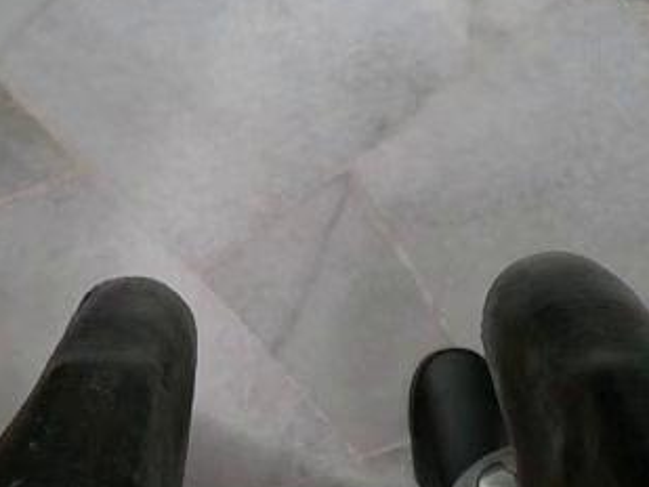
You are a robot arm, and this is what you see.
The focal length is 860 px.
**Give me the range from the camera to point (528, 162).**
64.5 centimeters.

**Give me the range from the camera to point (343, 443).**
63.6 centimeters.

**Give me the range from the camera to point (238, 460).**
63.9 centimeters.

**Give me the range from the camera to point (208, 131).**
66.2 centimeters.

**Give me the range from the camera to point (639, 200).**
63.9 centimeters.

**Give me the range from the camera to point (540, 74).**
65.1 centimeters.

**How far into the scene is point (108, 91), counting from the camera?**
67.1 centimeters.

